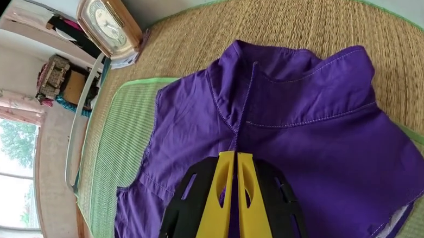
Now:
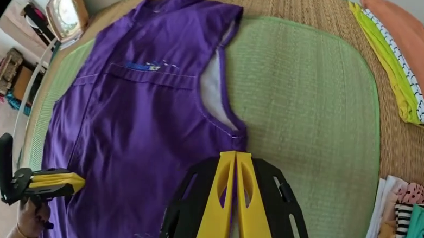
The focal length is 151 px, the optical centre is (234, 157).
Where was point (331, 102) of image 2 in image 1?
out of view
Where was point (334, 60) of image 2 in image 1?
out of view
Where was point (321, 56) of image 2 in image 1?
out of view
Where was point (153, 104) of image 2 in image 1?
out of view
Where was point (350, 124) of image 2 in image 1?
out of view
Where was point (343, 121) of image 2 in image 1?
out of view
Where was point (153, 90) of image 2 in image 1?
out of view
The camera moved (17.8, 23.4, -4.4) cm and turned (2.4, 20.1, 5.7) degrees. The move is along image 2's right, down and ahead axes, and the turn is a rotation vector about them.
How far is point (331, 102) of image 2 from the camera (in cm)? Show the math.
In image 1: out of view, so can't triangulate
Depth ~ 18.4 cm
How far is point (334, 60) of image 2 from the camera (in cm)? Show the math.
In image 1: out of view, so can't triangulate
Depth ~ 19.2 cm
